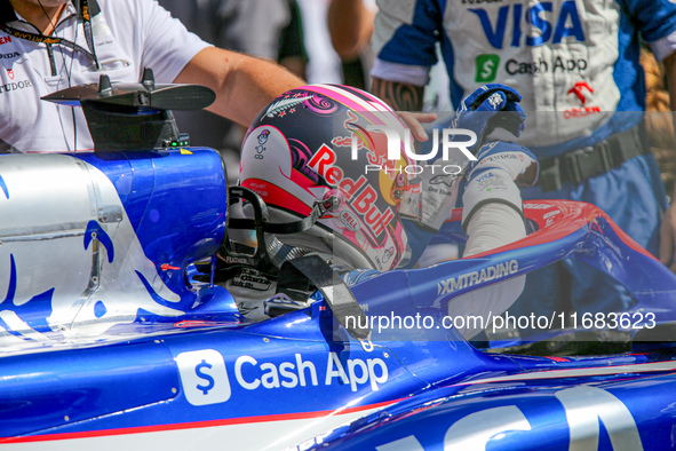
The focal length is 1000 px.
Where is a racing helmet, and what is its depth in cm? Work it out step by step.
Pixel: (333, 172)
Edges: (276, 99), (399, 261)
Apparent size = √((399 - 276)² + (261 - 99)²) = 203 px
Physical size ≈ 31.0 cm
Distance from the camera = focal length · physical size / apparent size = 1000 · 31.0 / 203 = 152.7 cm
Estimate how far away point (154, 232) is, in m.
1.364
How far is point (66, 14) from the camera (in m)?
2.091
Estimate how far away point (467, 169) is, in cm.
130.7
